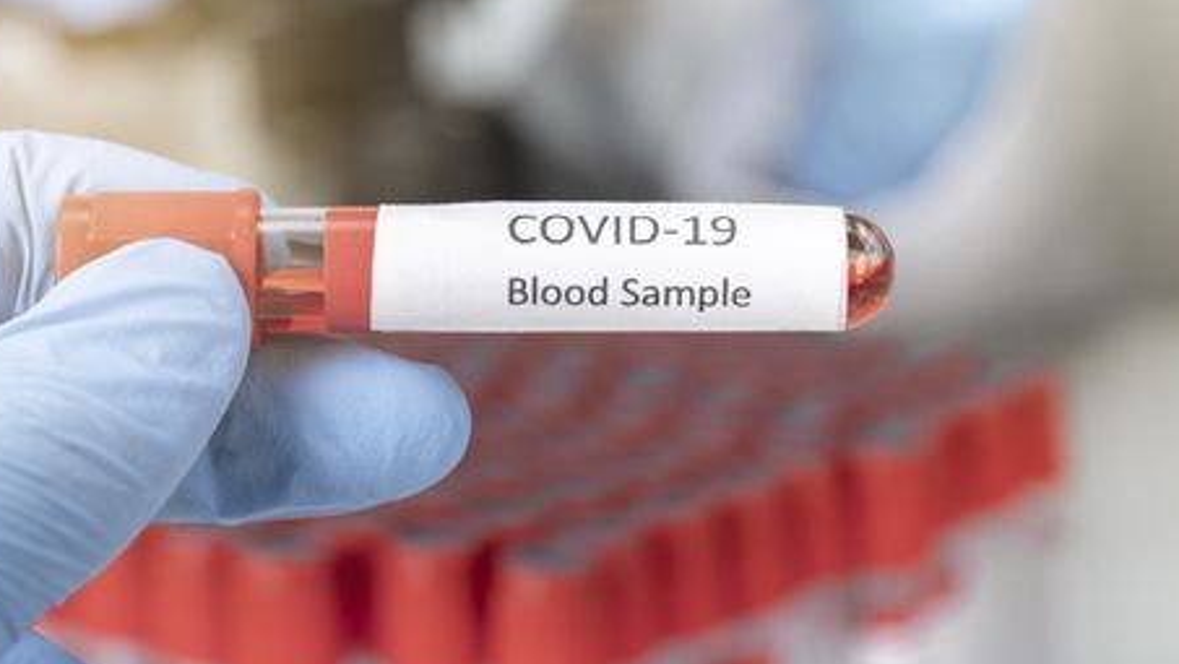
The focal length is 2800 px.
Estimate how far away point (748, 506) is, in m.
0.364
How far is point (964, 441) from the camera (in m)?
0.403
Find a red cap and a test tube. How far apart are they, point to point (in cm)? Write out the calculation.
Red cap: at (547, 628), depth ≈ 33.6 cm
Test tube: at (508, 261), depth ≈ 26.2 cm
Gap across the image ≈ 4.3 cm
Depth gap = 33.6 - 26.2 = 7.4 cm
Distance = sqrt(gap across the image^2 + depth gap^2) = sqrt(4.3^2 + 7.4^2) = 8.6 cm
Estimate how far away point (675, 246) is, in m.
0.261
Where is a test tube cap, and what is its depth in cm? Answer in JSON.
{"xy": [284, 615], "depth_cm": 34.4}
